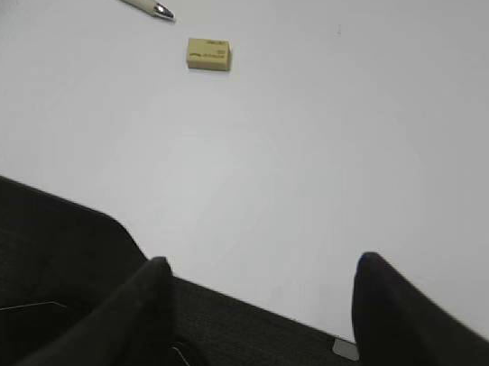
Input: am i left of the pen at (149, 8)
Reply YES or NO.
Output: NO.
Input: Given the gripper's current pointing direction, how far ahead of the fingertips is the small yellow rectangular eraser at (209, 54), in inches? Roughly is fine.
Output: 10 inches.
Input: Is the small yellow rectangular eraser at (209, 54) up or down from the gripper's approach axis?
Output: Up.
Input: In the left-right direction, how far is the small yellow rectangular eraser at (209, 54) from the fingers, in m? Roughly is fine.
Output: Left 0.04 meters.
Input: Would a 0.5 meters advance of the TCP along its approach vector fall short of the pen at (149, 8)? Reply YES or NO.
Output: NO.
